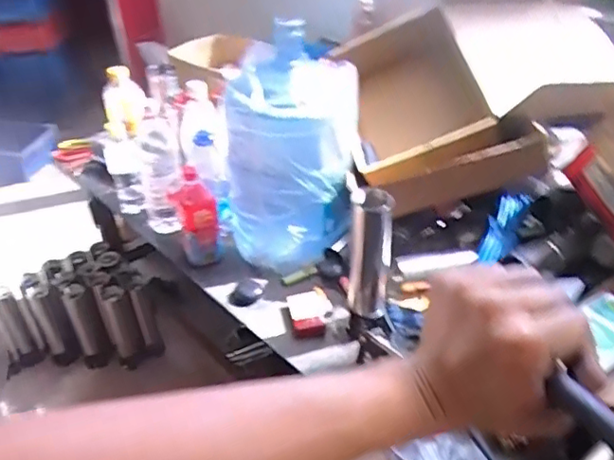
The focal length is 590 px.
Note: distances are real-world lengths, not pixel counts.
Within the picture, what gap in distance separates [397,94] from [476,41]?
11.94 inches

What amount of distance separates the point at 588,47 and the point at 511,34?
0.165 meters

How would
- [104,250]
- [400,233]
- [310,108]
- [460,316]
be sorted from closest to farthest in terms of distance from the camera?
[460,316] < [310,108] < [400,233] < [104,250]

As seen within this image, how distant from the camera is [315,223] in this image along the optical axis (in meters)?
1.218

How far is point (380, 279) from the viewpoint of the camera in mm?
1049

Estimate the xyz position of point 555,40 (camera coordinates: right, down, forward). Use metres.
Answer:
(0.540, -0.412, 1.274)

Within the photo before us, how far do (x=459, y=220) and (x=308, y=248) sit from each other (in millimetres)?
347

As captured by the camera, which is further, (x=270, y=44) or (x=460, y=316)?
(x=270, y=44)

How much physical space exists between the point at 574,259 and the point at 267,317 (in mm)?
594

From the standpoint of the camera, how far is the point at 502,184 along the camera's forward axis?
1137 millimetres

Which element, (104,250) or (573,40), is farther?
(104,250)

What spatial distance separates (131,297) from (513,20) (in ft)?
4.004

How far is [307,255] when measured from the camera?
1.261 metres

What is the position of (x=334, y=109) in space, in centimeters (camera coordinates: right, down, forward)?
(5.1, -22.9, 111.3)

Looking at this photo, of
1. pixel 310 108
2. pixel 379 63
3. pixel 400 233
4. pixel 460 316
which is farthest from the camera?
pixel 379 63

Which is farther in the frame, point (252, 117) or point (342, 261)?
point (342, 261)

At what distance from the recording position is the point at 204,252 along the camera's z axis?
50.10 inches

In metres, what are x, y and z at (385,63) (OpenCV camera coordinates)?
(0.187, -0.397, 1.403)

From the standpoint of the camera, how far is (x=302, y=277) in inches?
48.91

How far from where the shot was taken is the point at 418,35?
1407 millimetres

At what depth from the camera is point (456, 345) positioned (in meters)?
0.337

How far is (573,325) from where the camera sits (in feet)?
1.063

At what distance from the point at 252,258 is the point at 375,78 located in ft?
1.739
